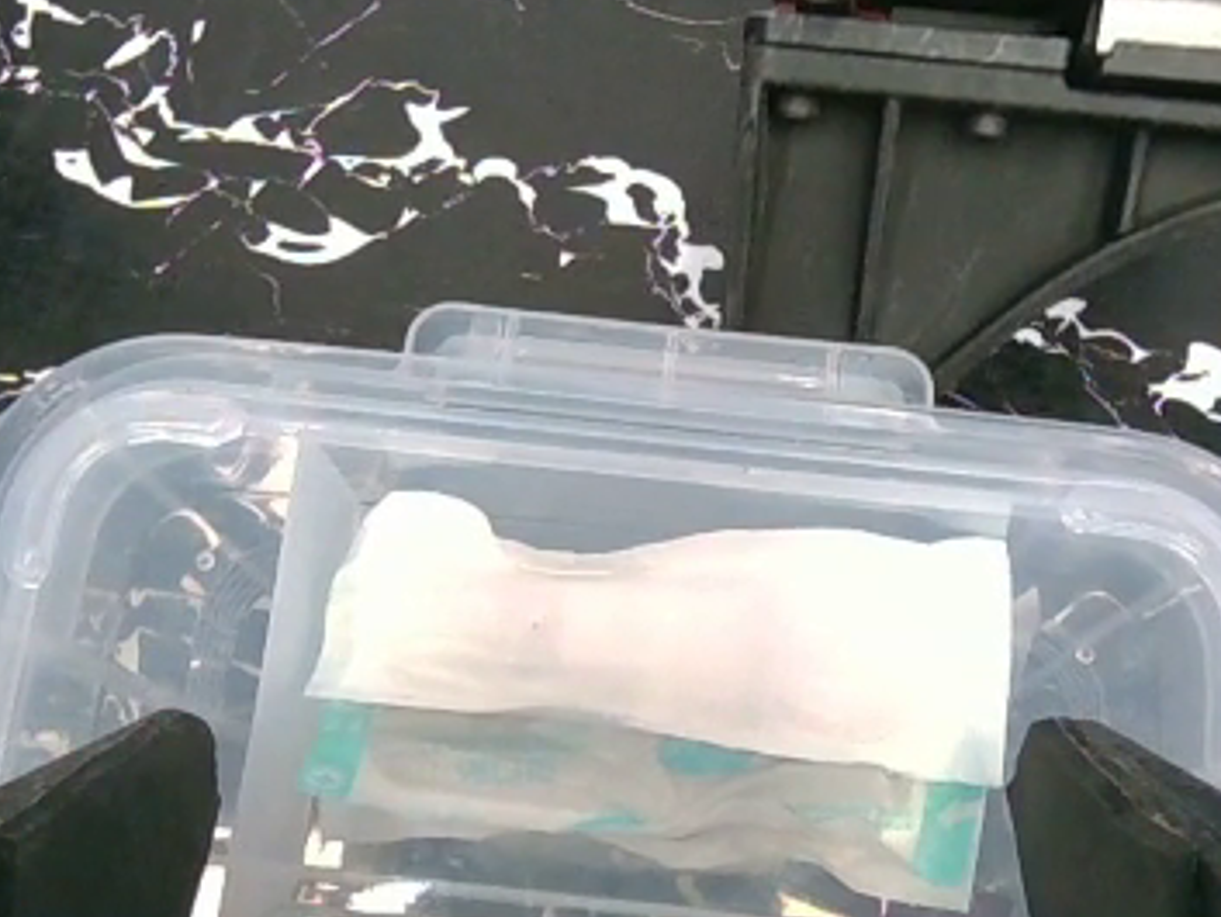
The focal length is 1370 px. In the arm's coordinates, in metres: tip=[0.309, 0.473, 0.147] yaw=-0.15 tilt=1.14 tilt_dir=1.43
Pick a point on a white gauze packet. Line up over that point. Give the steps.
White gauze packet: pixel (669, 641)
Going straight down, the gripper lands at: (617, 758)
Offset right in the picture ≈ 0.007 m
Offset up in the picture ≈ 0.015 m
Picture right, in the arm's axes = (cos(yaw), sin(yaw)) = (cos(-0.15), sin(-0.15)) = (0.989, -0.149)
Picture up, in the arm's axes = (-sin(yaw), cos(yaw)) = (0.149, 0.989)
Move = offset right * picture right + offset up * picture up = 0.007 * (0.989, -0.149) + 0.015 * (0.149, 0.989) = (0.009, 0.014) m
New position = tip + move = (0.309, 0.473) + (0.009, 0.014) = (0.318, 0.487) m
Distance to move = sqrt(0.009^2 + 0.014^2) = 0.017 m
Lined up to begin with (within 0.02 m)? 0.017 < 0.02, so yes
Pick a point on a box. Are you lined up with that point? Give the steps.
Box: pixel (1205, 541)
Going straight down, the gripper lands at: (617, 758)
Offset right in the picture ≈ 0.072 m
Offset up in the picture ≈ 0.026 m
Picture right, in the arm's axes = (cos(yaw), sin(yaw)) = (cos(-0.15), sin(-0.15)) = (0.989, -0.149)
Picture up, in the arm's axes = (-sin(yaw), cos(yaw)) = (0.149, 0.989)
Move = offset right * picture right + offset up * picture up = 0.072 * (0.989, -0.149) + 0.026 * (0.149, 0.989) = (0.075, 0.015) m
New position = tip + move = (0.309, 0.473) + (0.075, 0.015) = (0.384, 0.488) m
Distance to move = sqrt(0.075^2 + 0.015^2) = 0.076 m
Lined up (within 0.02 m)? 0.076 >= 0.02, so no
